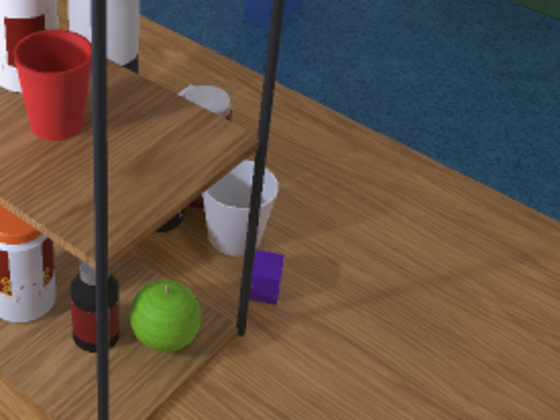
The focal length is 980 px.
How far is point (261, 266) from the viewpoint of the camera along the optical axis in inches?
44.44

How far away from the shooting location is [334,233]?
1.241 m

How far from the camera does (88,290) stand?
3.265 ft

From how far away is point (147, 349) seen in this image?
1.060 metres

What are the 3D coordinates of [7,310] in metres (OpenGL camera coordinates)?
(-0.293, -0.112, -1.044)

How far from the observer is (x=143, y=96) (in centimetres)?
95.2

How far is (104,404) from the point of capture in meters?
0.895

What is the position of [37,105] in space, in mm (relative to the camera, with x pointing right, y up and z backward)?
(-215, 92, -855)

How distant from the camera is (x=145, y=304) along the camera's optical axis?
1.022m

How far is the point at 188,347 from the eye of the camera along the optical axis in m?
1.070

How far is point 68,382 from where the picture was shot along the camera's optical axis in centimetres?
101.5

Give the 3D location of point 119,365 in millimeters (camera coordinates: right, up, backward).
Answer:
(-169, -164, -1040)
